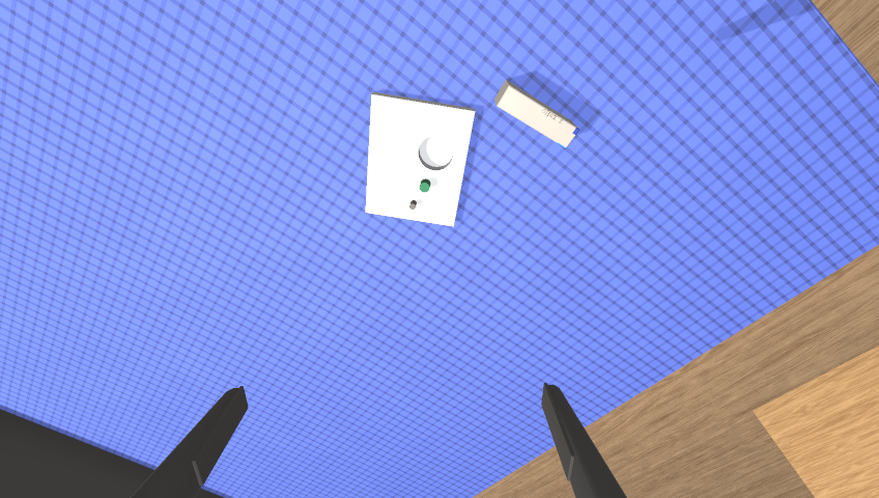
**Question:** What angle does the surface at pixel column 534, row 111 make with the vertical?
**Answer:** roughly 90°

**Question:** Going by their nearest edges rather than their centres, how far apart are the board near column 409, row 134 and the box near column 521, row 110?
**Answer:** roughly 0.018 m

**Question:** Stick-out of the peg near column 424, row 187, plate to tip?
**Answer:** roughly 0.010 m

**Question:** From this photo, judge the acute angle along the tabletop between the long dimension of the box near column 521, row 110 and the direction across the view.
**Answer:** roughly 29°

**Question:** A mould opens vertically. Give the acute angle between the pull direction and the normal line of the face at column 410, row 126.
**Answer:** roughly 0°

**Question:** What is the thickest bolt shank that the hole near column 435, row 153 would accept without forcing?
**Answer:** roughly 0.031 m

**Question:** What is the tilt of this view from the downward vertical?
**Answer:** roughly 31°

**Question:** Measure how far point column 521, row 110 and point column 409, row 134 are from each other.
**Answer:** roughly 0.097 m

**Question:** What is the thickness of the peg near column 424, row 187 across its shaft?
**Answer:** roughly 0.009 m

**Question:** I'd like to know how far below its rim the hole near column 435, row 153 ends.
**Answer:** roughly 0.010 m

